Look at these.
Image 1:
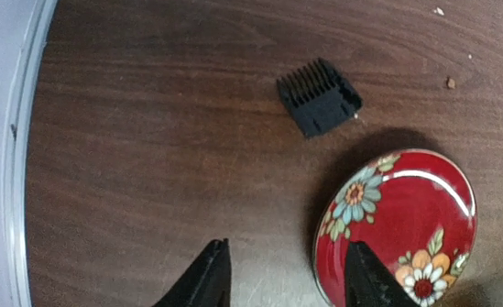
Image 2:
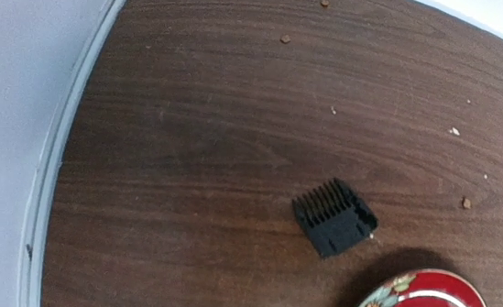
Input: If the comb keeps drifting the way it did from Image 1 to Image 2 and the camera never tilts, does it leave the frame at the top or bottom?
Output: bottom
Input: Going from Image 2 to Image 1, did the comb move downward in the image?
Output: no
